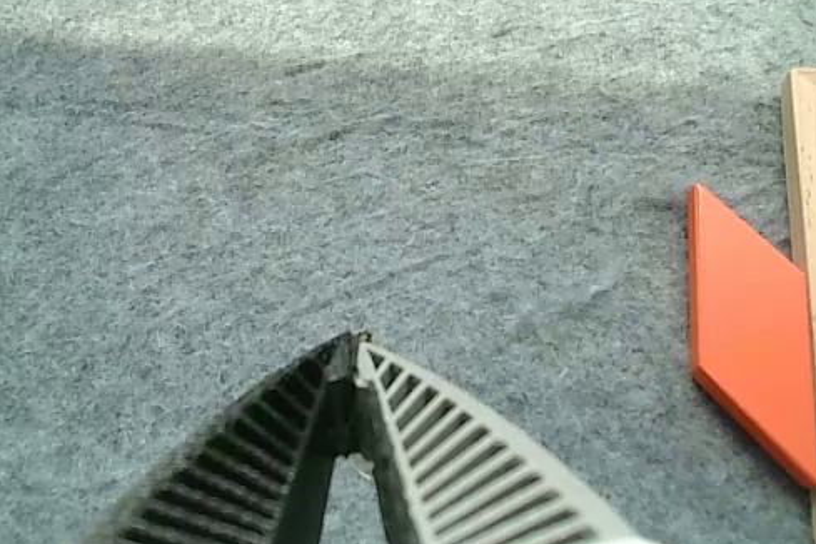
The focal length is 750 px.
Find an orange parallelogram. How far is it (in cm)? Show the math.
Position in the image: (748, 329)
Edge pixels: (689, 341), (809, 331)
Size in the image = √((809 − 689)² + (341 − 331)²) = 120 px
Real size ≈ 2.6 cm
Distance = focal length × real size / size in the image = 750 × 2.6 / 120 = 16.2 cm
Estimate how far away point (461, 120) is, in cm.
21.3
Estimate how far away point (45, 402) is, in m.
0.193
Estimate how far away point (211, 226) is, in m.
0.208
